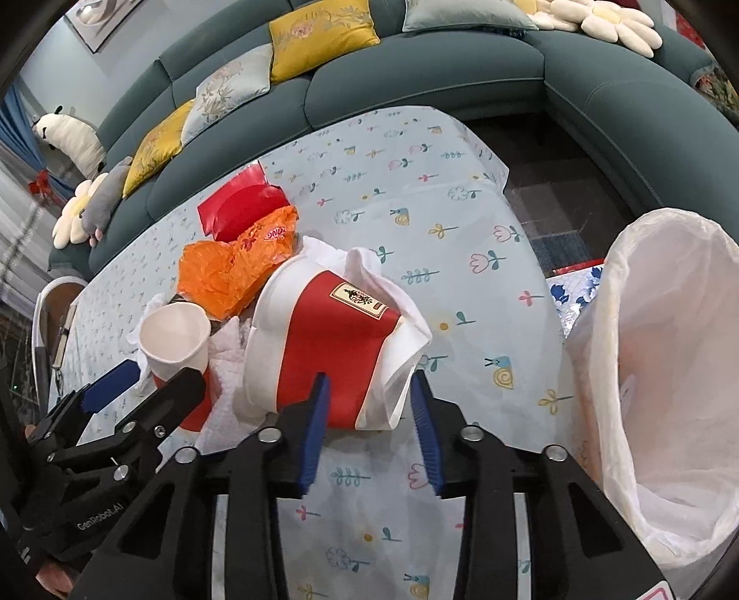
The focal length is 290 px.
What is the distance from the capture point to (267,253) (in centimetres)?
19.1

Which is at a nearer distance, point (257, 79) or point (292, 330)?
point (292, 330)

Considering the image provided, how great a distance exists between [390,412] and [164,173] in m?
1.15

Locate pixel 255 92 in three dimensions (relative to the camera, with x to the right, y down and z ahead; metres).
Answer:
(-0.382, -0.718, 0.679)

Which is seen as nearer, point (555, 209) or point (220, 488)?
point (220, 488)

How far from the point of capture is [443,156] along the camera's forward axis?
0.23 metres

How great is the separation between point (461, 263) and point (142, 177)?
4.273 feet

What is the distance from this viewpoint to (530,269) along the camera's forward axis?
0.531ft

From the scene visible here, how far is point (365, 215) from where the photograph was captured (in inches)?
8.95

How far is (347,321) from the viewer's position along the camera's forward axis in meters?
0.13

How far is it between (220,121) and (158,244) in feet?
2.15

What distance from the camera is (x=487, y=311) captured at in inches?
6.30

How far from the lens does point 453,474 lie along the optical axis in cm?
6.5

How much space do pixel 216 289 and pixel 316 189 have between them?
5.48 inches

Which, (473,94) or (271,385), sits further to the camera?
(473,94)

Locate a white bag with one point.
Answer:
(669,369)

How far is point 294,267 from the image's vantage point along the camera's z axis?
14.9 cm

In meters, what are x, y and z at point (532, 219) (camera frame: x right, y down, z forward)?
(0.435, -0.245, 0.661)
